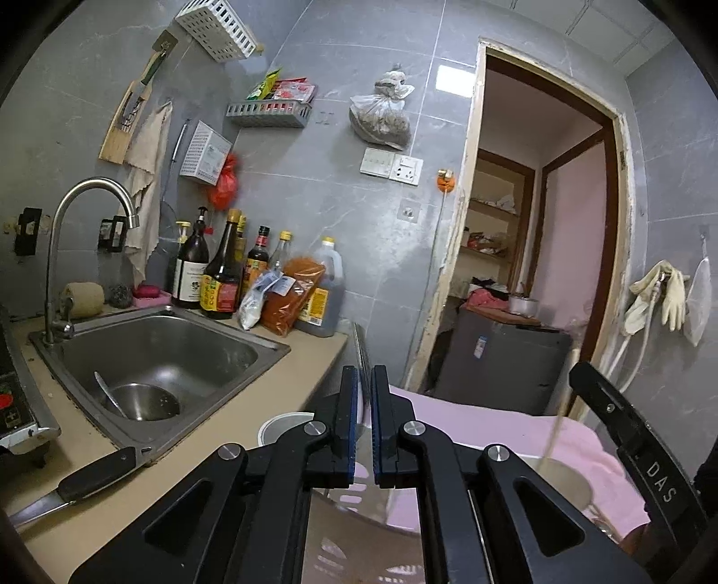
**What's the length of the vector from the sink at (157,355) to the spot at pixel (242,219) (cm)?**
45 cm

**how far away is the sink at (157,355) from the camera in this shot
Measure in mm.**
499 mm

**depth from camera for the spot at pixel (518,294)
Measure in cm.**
180 cm

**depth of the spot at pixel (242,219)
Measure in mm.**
727 mm

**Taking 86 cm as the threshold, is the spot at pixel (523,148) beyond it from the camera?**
yes

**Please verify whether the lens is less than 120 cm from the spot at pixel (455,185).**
yes

